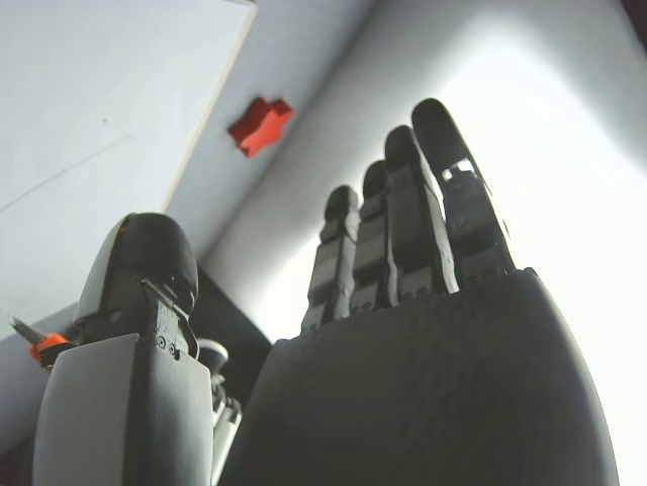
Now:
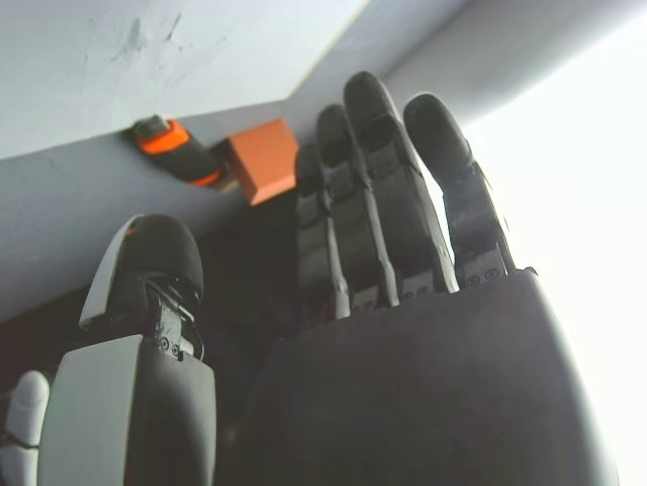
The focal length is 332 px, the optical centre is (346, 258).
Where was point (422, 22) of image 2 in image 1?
[235, 192]
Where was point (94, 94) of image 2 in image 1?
out of view
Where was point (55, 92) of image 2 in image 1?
out of view
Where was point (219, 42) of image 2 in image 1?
[43, 282]
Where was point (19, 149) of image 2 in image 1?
out of view
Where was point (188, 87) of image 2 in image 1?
[31, 310]
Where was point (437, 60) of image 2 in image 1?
[264, 206]
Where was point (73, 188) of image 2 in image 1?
out of view
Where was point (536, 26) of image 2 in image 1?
[317, 180]
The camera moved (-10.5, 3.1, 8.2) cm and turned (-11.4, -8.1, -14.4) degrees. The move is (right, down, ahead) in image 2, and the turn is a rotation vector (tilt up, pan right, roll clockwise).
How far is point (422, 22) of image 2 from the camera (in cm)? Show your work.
Match in image 1: (235, 192)
Lens distortion: small
Corrected for the turn = (235, 192) rotated by (11.4, 8.1, 14.4) degrees = (308, 102)
Parallax in x = 308 - 422 = -114 px
Pixels from centre = 308 - 346 = -38 px
Depth = (focal length * move right - pixels from centre * move ahead) / parallax = (332 * (-10.5) - (-38) * 8.2) / (-114) = (-3486 - (-311.6)) / (-114) = -3174.4 / (-114) = 27.8 cm
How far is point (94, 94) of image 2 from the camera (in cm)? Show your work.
Match in image 1: out of view, so can't triangulate
Estimated depth ≈ 15.6 cm
